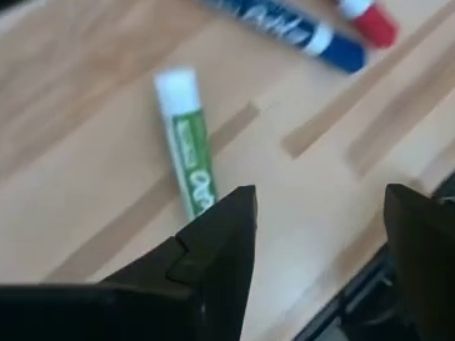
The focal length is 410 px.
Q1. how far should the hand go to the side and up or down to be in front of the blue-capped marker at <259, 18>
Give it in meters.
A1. 0.024 m to the left; 0.042 m up

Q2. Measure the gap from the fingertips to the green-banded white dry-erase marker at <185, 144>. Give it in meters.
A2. around 0.094 m

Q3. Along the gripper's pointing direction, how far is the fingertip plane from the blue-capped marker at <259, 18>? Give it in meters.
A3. around 0.099 m

